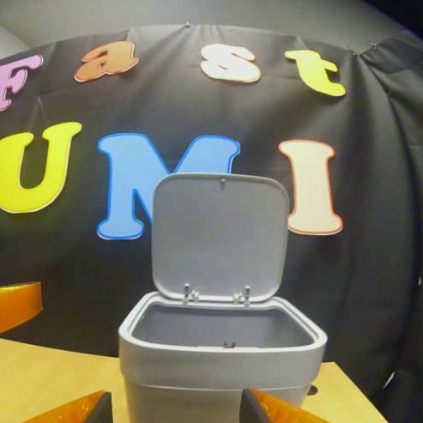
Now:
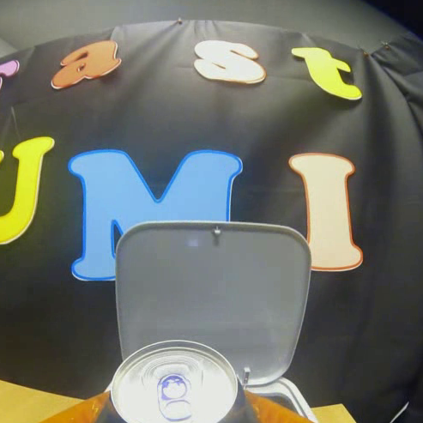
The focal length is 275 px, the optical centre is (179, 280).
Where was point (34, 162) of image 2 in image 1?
[63, 143]
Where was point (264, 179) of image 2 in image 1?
[258, 160]
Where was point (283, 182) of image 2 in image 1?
[274, 162]
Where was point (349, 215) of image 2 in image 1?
[330, 191]
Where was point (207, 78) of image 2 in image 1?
[211, 77]
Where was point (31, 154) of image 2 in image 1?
[60, 136]
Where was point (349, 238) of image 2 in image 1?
[330, 208]
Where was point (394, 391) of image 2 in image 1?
[383, 352]
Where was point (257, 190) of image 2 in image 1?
[252, 168]
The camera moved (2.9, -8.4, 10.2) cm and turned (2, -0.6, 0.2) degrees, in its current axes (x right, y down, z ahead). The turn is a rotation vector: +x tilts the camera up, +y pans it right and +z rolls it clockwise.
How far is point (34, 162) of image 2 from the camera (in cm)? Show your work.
Same point in image 1: (63, 143)
Lens distortion: too large to triangulate
Depth by eye ≈ 51.3 cm
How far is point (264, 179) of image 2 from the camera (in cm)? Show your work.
Same point in image 1: (258, 160)
Lens distortion: too large to triangulate
Depth by eye ≈ 49.1 cm
